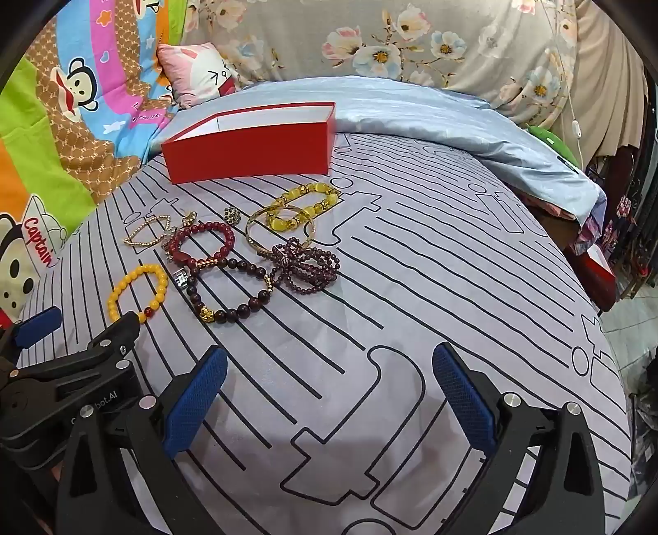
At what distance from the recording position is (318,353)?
137 mm

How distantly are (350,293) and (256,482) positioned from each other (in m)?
0.126

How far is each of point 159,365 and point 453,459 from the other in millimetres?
174

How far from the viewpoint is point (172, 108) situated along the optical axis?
605mm

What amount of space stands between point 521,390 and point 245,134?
0.345 m

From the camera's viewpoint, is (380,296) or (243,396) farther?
(380,296)

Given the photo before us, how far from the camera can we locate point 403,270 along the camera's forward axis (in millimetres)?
180

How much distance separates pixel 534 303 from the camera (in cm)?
15.4

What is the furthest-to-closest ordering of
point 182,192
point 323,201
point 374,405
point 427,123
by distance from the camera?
point 427,123 → point 182,192 → point 323,201 → point 374,405

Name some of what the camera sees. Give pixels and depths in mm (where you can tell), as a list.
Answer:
- open red box [251, 150]: 265 mm
- light blue sheet [472, 127]: 456 mm
- yellow stone bracelet [287, 222]
- yellow bead bracelet [112, 294]
- gold bangle [252, 230]
- red bead bracelet [226, 232]

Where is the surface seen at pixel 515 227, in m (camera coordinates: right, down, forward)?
(0.201, -0.054, 0.220)

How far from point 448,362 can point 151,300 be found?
0.636ft

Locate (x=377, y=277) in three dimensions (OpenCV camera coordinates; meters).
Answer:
(0.033, 0.000, 0.176)

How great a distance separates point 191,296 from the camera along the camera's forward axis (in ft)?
0.518

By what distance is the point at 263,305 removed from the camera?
0.530 feet

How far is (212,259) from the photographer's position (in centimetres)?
18.2

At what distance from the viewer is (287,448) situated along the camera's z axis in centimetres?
10.0

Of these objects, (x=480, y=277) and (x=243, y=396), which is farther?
(x=480, y=277)
